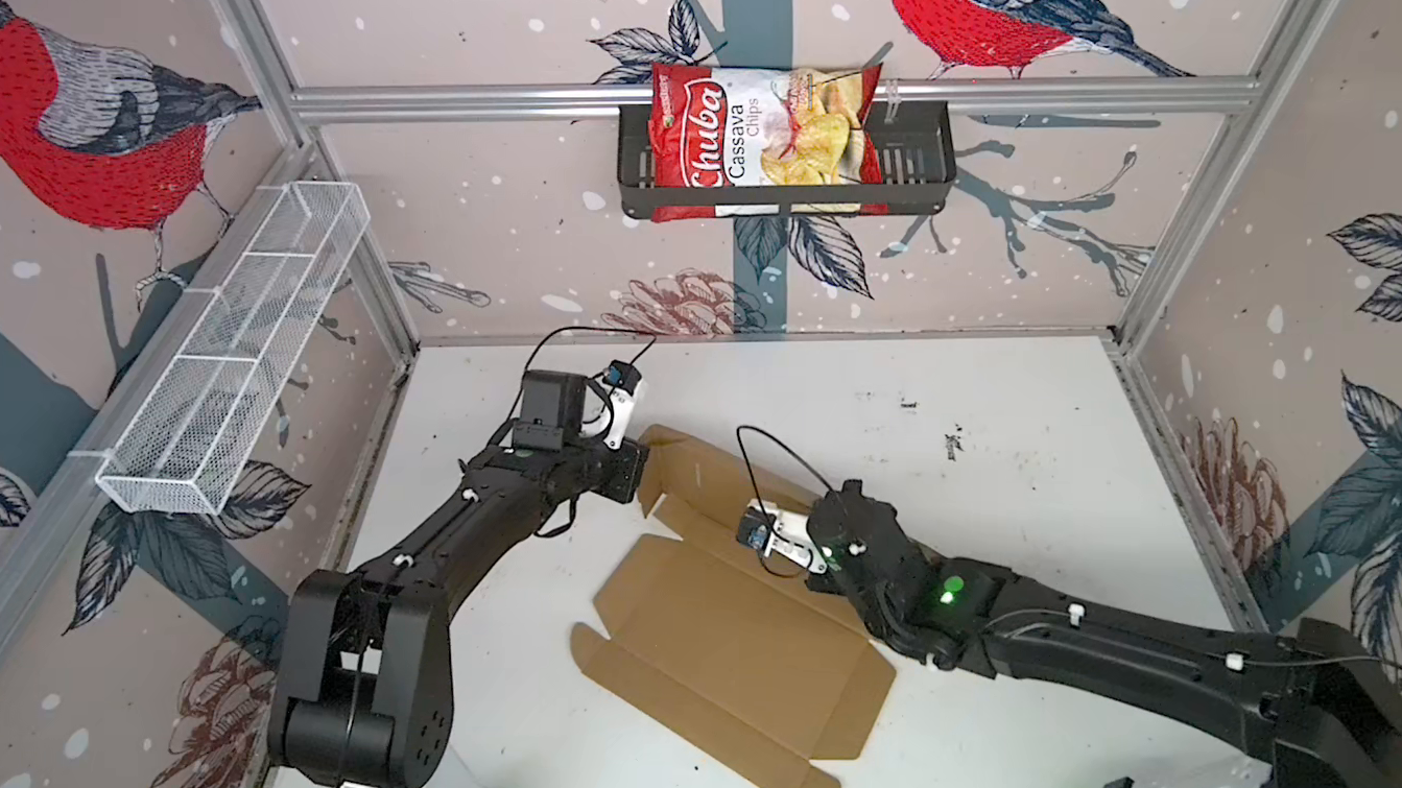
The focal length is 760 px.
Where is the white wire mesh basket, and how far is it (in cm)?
(191, 447), 71.0 cm
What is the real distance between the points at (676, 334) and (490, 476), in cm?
66.4
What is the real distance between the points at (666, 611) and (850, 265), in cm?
60.1
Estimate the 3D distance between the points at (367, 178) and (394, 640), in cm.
80.5
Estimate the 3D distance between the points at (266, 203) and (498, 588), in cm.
53.4
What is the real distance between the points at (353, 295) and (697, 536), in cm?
64.0
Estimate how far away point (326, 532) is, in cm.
106.3
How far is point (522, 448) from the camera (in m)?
0.727
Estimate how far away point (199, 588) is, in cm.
80.9
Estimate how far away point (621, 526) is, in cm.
100.7
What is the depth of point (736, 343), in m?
1.267
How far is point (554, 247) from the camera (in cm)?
114.8
